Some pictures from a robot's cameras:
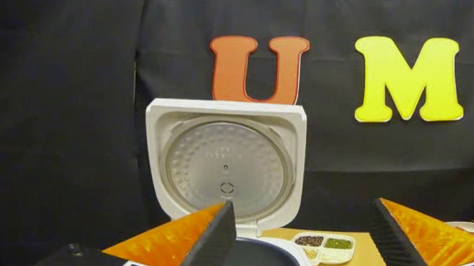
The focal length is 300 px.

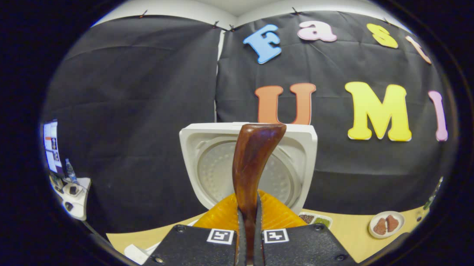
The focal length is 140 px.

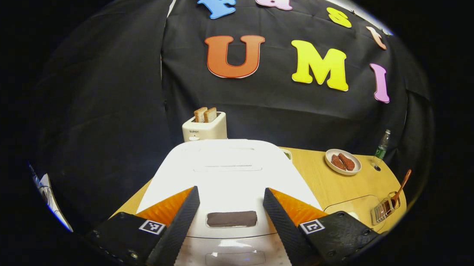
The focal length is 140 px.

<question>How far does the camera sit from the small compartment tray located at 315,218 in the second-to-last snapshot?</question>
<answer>Roughly 37.0 cm from the viewpoint.</answer>
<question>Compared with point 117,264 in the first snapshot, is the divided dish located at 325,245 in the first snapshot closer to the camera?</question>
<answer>Nope</answer>
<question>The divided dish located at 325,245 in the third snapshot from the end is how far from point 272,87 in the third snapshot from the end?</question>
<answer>Around 54.0 cm, point to point.</answer>
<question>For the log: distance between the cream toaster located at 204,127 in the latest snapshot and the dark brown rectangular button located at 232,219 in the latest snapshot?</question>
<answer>roughly 34.9 cm</answer>
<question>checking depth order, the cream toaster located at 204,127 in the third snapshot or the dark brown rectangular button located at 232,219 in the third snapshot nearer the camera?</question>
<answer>The nearer one is the dark brown rectangular button.</answer>
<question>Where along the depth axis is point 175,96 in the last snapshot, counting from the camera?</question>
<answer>It's about 69.8 cm away.</answer>
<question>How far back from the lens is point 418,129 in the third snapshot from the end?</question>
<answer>Point 418,129 in the third snapshot from the end sits about 74.4 cm away.</answer>
